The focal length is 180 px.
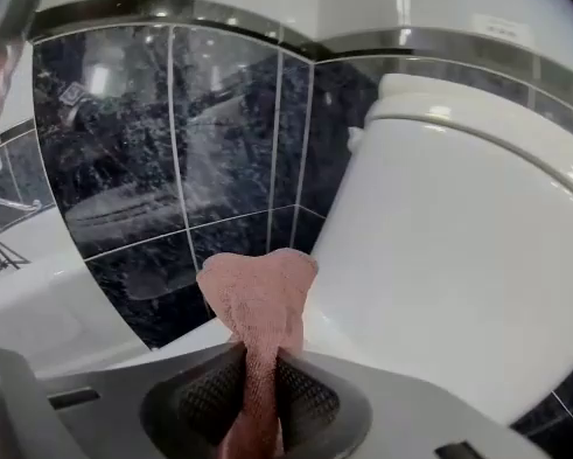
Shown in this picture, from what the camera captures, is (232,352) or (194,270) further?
(194,270)

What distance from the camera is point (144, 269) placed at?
304 millimetres

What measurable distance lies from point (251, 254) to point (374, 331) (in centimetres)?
39.7

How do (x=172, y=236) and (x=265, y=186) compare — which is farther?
(x=265, y=186)

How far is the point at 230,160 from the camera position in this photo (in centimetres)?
35.9

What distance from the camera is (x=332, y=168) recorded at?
440mm

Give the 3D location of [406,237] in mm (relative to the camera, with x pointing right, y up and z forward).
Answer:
(122, -5, 165)

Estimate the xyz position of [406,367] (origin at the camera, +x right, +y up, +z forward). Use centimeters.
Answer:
(14.8, -15.4, 15.2)

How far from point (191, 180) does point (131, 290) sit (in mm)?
286

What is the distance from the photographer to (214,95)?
10.97 inches

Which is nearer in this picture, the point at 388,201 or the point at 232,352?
the point at 232,352

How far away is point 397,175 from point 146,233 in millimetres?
411

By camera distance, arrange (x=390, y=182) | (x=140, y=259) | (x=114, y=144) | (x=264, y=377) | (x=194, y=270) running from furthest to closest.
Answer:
(x=194, y=270)
(x=140, y=259)
(x=114, y=144)
(x=390, y=182)
(x=264, y=377)

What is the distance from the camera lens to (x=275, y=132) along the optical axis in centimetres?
40.4

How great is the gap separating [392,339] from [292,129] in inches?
18.63

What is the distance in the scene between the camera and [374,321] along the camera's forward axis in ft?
0.627

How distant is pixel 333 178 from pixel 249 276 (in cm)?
39.8

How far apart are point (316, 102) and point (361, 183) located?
0.334m

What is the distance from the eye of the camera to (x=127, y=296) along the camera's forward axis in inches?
11.44

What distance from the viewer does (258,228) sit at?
494 mm

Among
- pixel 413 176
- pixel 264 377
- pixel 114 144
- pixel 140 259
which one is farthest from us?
pixel 140 259

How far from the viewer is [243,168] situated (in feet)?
1.274

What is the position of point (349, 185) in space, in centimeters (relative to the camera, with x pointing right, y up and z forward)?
(8.8, 6.2, 24.3)
